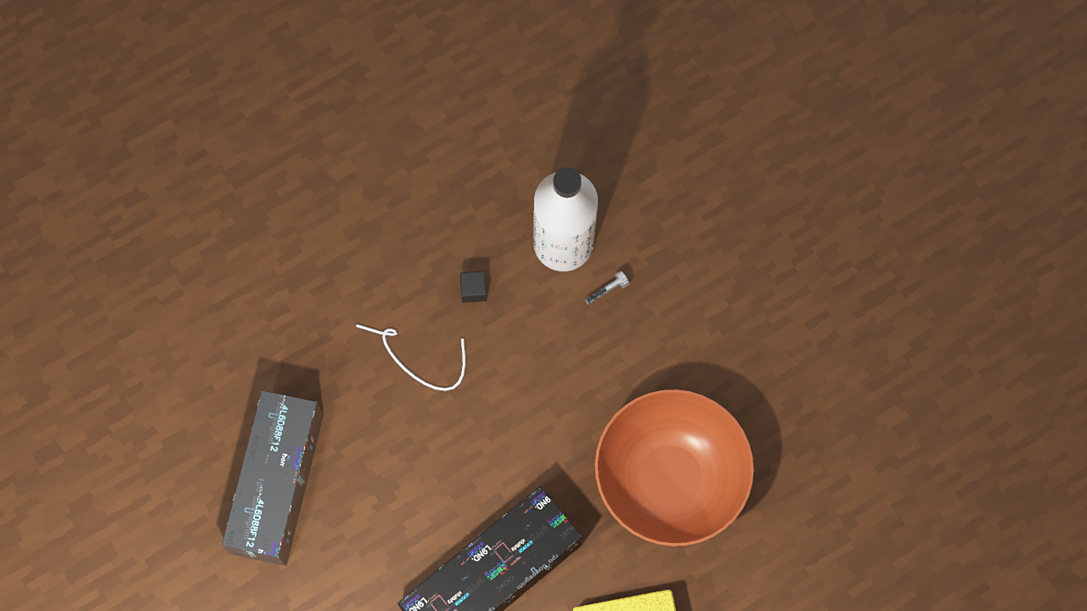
The z-distance from the camera to the box at x=273, y=478 is two hundred three centimetres.
Between the box at x=273, y=478 and the bowl at x=674, y=468, the distance is forty-five centimetres.
The distance from the camera to the surface at x=269, y=531 is two hundred one centimetres.
The photo places the bowl at x=674, y=468 at a depth of two hundred eleven centimetres.
The surface at x=665, y=464 and the surface at x=572, y=190 sit about thirty-five centimetres from each other.
From the look of it, the surface at x=506, y=103 is two hundred twenty-three centimetres from the camera.
The surface at x=684, y=462 and the surface at x=171, y=584 are fifty-nine centimetres apart.
